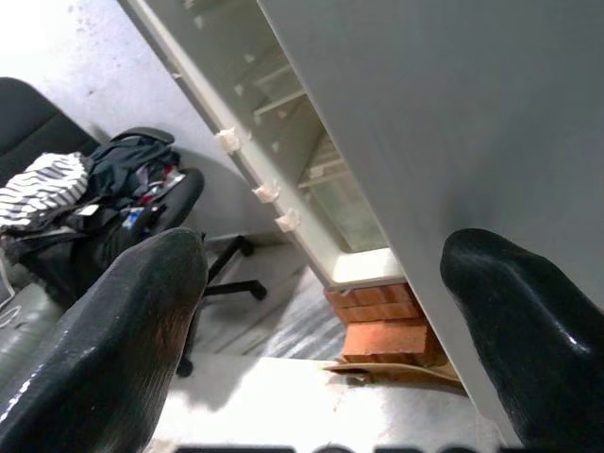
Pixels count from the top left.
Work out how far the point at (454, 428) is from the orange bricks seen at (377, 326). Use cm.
27.5
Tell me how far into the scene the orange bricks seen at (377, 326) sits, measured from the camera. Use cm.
97.0
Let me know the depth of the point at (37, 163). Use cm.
108.6
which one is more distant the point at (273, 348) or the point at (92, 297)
point at (273, 348)
